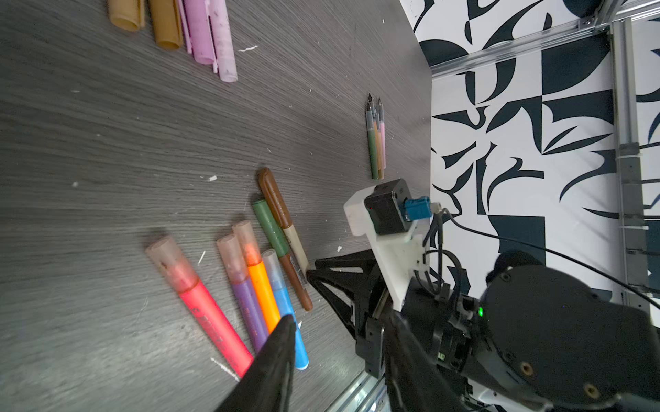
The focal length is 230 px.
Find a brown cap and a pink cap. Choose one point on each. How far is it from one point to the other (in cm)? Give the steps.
Brown cap: at (266, 179), depth ≈ 21.4 cm
Pink cap: at (163, 252), depth ≈ 14.7 cm
Offset in the image plane ≈ 6.6 cm
Depth offset = 21.4 − 14.7 = 6.7 cm
Total distance = √(offset in the image plane² + depth offset²) = √(6.6² + 6.7²) = 9.4 cm
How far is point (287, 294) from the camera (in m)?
0.232
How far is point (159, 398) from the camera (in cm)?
15.5
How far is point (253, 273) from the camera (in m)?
0.201
